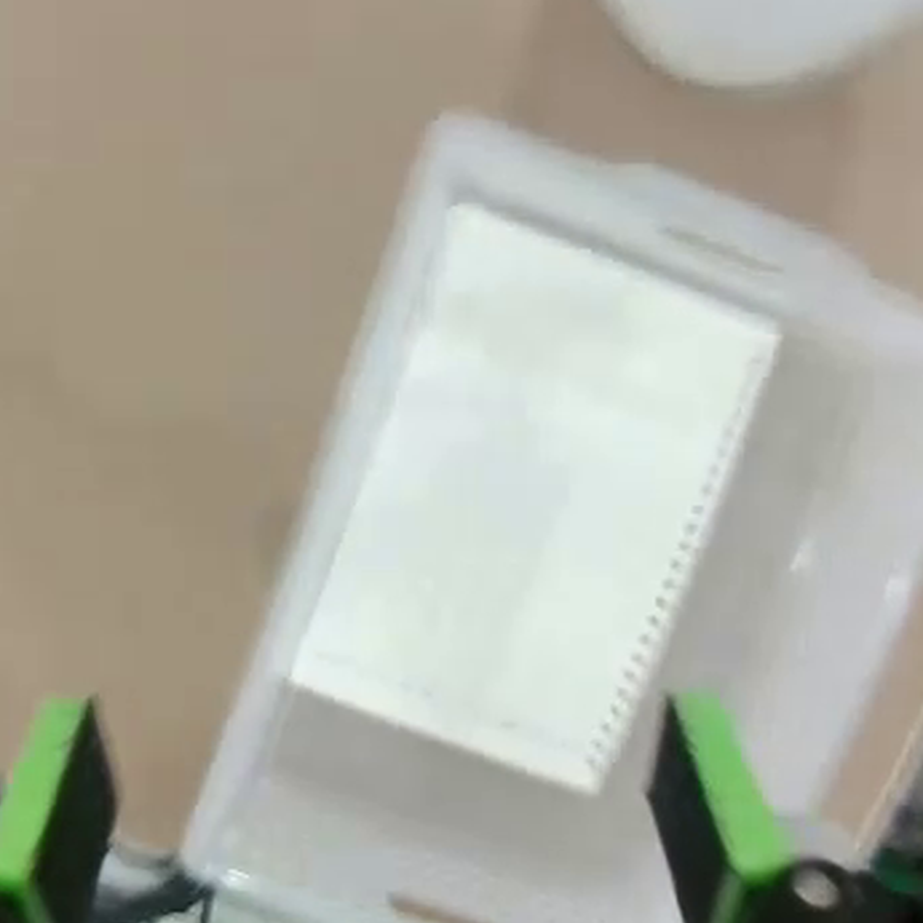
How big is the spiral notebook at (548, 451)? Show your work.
Physical span: about 21.2 cm
Endpoints: (442, 739), (620, 260)
Span in pixels = sqrt((620 - 442)^2 + (739 - 260)^2) = 511 px
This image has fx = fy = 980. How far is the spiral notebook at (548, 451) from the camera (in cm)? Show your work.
Distance from the camera = focal length * physical span / span in pixels = 980 * 21.2 / 511 = 40.7 cm
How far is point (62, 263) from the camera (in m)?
0.39
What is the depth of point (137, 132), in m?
0.39
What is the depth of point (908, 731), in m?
0.40
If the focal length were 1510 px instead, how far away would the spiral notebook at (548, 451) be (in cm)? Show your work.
Distance from the camera = focal length * physical span / span in pixels = 1510 * 21.2 / 511 = 62.6 cm
